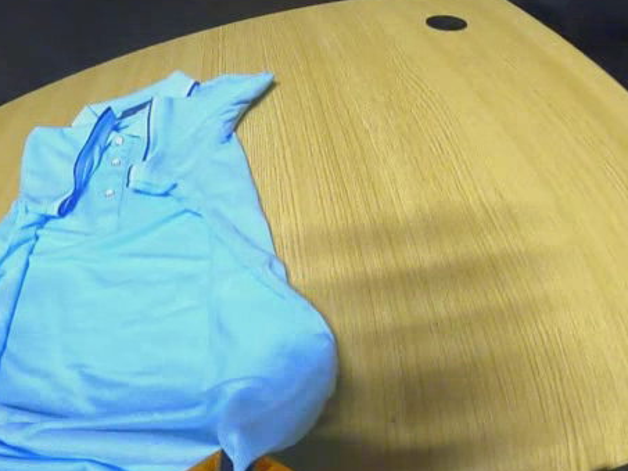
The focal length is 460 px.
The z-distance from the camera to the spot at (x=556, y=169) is 31.8 cm.
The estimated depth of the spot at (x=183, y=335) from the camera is 27.6 cm.
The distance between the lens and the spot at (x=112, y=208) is 36.4 cm.
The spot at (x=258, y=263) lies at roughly 29.8 cm from the camera.
